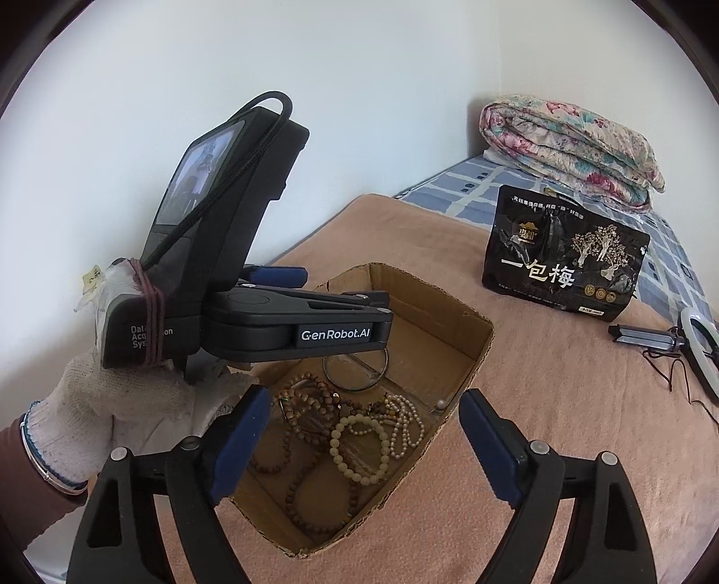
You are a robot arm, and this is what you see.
How much distance separates the camera from the surface at (345,382)?

Looks like 10.8 in.

Please give distance of the surface at (415,522) from the surface at (345,382).

Just about 6.1 in.

Which of the surface at (539,433) and the surface at (415,522) is the camera farther from?

The surface at (539,433) is more distant.

